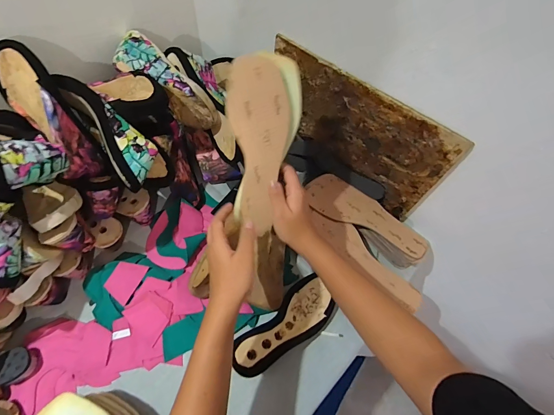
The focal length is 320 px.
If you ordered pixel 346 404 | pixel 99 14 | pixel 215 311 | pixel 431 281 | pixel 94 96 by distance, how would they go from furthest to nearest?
pixel 346 404
pixel 431 281
pixel 99 14
pixel 94 96
pixel 215 311

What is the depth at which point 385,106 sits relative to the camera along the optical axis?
0.52m

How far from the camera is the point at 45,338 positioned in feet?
1.74

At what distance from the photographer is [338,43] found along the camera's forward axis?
0.55m

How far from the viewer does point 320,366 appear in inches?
21.79

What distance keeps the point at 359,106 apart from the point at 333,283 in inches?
12.09

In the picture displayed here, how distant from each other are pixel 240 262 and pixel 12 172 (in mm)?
279

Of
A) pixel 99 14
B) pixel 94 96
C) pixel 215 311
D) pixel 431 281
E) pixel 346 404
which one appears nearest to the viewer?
pixel 215 311

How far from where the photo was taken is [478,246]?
619mm

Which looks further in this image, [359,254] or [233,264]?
[359,254]

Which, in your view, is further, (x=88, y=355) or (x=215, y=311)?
(x=88, y=355)

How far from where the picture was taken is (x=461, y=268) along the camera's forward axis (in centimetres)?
68.2

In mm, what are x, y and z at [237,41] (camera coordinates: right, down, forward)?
(-83, -342, 644)

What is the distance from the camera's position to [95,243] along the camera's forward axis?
0.55 meters

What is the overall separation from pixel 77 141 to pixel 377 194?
560mm

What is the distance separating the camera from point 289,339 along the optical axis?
0.53 metres

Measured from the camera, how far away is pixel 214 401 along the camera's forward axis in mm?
321

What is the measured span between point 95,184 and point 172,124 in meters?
0.21

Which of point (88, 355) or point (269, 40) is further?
point (269, 40)

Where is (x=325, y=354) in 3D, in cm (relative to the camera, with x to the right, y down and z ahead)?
(8.2, 25.5, 56.0)

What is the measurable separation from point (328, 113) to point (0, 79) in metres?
0.54

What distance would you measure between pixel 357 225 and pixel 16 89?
24.08 inches

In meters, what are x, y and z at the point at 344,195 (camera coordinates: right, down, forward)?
(0.133, -0.024, 0.657)
